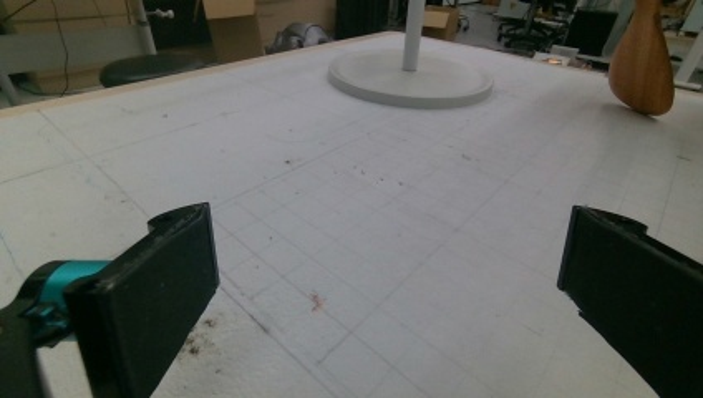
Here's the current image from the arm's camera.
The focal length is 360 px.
Q: From this vantage point, how far off is point (236, 163) in cm? A rough figure will do. Just the number.
A: 28
Q: Report the depth value at point (412, 101). Answer in cm. A rough figure will do. Just the number.
A: 39
Q: Okay, point (489, 40) versus point (392, 257): which one's closer to the camera?
A: point (392, 257)
Q: Quick one: depth of point (672, 121) in cm? A rough figure will do. Just the number.
A: 40
Q: What's the range from the camera to point (669, 310) in cm? A rough figure will do. Just the number.
A: 6
